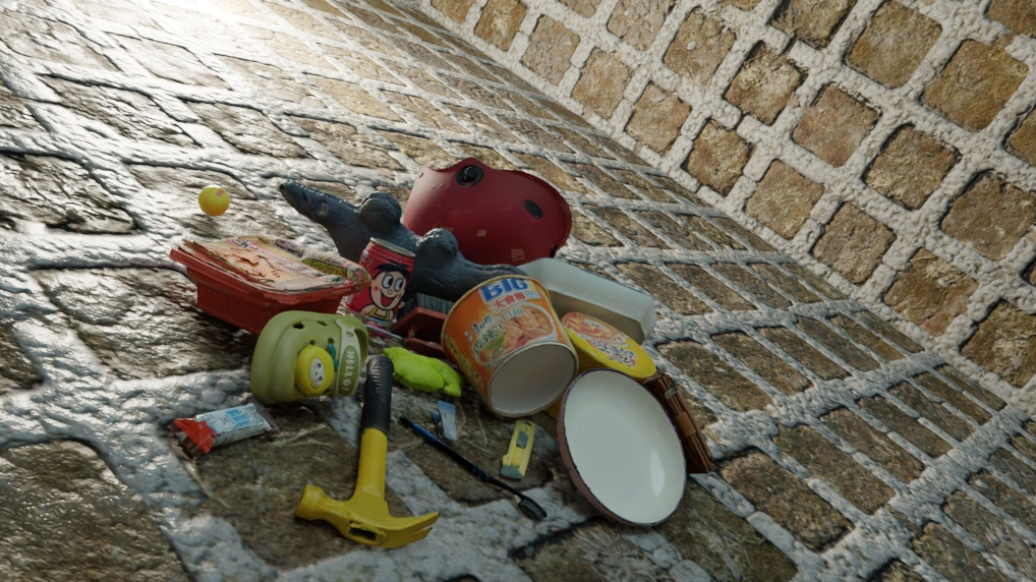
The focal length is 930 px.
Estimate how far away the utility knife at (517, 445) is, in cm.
109.5
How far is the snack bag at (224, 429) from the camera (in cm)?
84.5
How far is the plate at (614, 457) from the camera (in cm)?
108.5
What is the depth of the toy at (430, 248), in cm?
123.0
